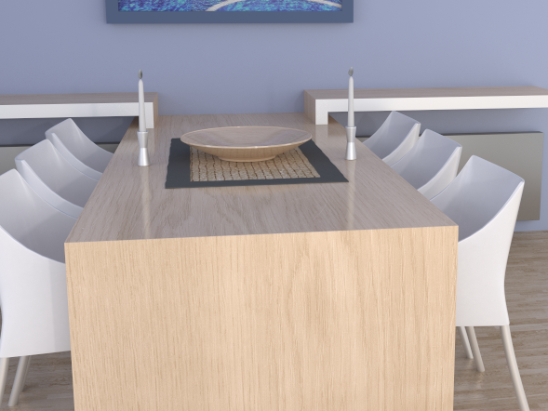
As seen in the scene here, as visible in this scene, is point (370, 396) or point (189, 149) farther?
point (189, 149)

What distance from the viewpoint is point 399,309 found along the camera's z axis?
86.5 inches

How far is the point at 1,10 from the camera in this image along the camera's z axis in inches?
164

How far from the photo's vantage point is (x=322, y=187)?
2.63m

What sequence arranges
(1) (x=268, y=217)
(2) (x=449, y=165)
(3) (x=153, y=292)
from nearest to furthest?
(3) (x=153, y=292)
(1) (x=268, y=217)
(2) (x=449, y=165)

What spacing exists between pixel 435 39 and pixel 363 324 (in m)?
2.57

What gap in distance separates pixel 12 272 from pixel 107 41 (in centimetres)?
224

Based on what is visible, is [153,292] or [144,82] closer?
[153,292]

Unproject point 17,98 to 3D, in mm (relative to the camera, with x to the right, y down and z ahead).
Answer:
(-1244, -525, 4088)

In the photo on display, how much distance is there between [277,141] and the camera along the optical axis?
3.24 metres

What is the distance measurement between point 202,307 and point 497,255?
0.86m

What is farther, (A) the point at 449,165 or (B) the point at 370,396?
(A) the point at 449,165

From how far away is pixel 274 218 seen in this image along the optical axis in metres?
2.27

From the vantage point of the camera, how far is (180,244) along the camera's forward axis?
6.89ft

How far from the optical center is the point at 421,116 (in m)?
4.47

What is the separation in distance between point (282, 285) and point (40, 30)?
2602 millimetres

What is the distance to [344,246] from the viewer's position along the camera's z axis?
2.14 m

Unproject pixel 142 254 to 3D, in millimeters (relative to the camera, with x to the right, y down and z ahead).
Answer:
(-325, 120, 2099)

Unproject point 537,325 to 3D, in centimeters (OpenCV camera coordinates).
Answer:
(107, 49, 333)

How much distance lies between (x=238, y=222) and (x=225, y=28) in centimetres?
226

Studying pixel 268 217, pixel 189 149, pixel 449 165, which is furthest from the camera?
pixel 189 149

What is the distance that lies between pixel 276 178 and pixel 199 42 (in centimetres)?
173

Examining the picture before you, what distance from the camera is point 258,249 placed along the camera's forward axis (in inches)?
83.5
